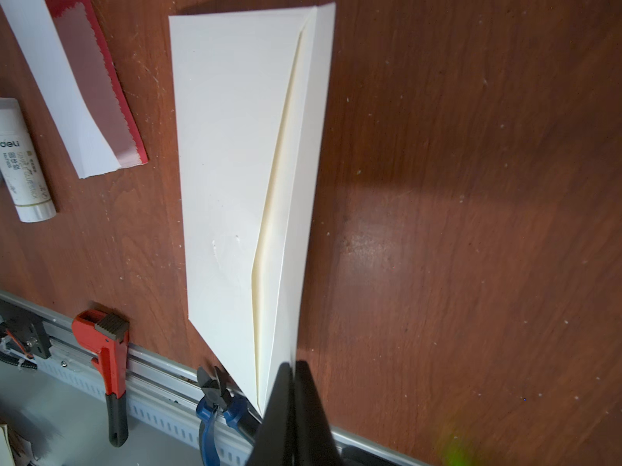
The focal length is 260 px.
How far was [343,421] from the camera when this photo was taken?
23.7 cm

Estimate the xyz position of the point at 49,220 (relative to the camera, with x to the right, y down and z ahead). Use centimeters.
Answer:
(-26.8, -1.2, 24.8)

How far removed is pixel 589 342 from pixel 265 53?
0.720ft

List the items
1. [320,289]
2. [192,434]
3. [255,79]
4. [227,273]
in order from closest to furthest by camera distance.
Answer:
[255,79] < [227,273] < [320,289] < [192,434]

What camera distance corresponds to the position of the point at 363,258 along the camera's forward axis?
17.1 cm

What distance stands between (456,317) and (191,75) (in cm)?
21.0

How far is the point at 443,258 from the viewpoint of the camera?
157 millimetres

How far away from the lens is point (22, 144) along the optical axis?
0.656 feet

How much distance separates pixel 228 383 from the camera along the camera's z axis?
25.7cm

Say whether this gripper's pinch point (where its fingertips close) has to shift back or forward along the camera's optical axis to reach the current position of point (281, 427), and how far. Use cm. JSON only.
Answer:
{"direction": "back", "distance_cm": 3.0}

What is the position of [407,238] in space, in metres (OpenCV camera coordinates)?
(0.056, 0.003, 0.158)

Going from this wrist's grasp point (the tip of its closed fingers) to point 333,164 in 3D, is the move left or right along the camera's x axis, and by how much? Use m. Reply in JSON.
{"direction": "right", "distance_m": 0.020}

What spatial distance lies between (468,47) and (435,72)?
0.01m

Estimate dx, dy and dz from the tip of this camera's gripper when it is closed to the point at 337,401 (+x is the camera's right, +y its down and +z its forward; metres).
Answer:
(0.030, 0.086, 0.134)

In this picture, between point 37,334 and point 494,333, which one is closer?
point 494,333

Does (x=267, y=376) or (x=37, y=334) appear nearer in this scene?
(x=267, y=376)

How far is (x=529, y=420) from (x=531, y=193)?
0.14 meters

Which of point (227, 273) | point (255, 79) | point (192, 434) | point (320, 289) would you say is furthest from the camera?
point (192, 434)

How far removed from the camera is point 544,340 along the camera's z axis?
0.526 ft

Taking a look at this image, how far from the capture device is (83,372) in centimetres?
34.4

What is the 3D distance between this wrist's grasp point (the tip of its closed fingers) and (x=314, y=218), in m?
0.09

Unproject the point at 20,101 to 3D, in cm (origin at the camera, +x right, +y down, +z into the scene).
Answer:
(-24.3, -10.3, 19.8)

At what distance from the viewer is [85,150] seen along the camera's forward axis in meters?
0.18

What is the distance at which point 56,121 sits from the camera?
0.19m

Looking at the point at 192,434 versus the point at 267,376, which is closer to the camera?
the point at 267,376

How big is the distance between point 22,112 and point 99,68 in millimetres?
112

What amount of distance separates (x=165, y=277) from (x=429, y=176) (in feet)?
0.74
